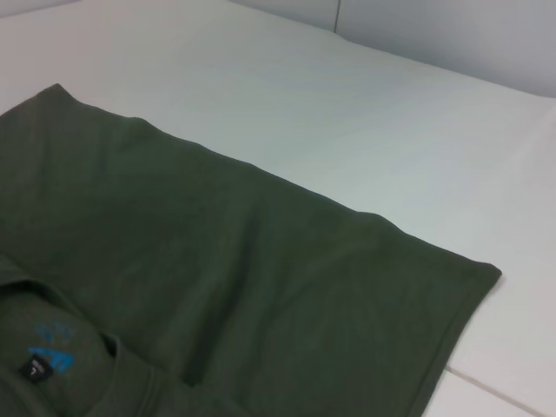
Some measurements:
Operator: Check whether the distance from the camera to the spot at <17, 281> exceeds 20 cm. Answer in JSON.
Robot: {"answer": true}
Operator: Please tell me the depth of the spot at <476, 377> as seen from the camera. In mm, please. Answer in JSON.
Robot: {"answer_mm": 351}
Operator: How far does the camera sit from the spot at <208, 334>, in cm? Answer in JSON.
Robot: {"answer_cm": 35.5}
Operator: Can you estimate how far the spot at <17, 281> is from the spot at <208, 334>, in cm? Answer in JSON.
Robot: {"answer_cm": 13.3}
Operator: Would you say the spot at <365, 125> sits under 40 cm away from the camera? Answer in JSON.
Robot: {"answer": false}
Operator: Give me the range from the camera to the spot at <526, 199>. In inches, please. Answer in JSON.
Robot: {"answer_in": 21.3}
